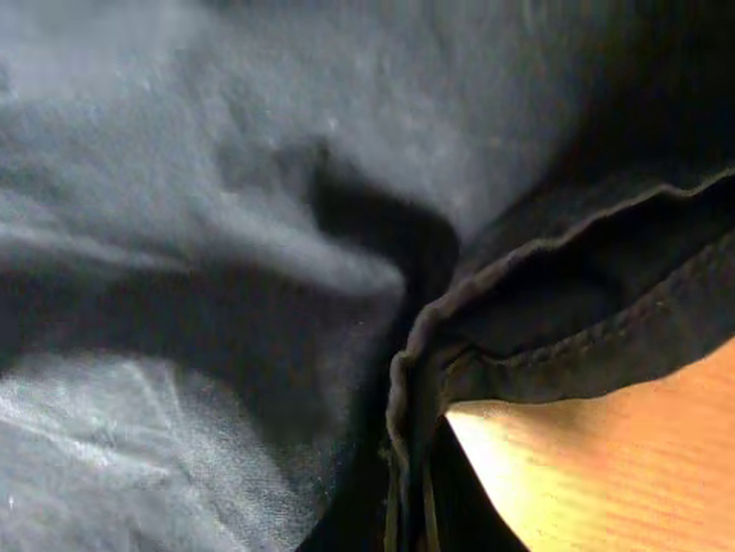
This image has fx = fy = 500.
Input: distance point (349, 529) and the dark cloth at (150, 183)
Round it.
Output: 0.11m.
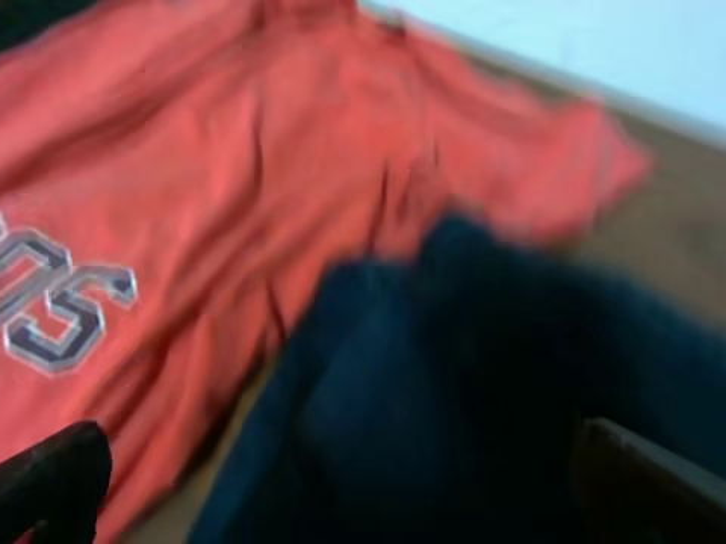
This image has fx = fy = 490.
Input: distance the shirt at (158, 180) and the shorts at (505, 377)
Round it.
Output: 0.19m.
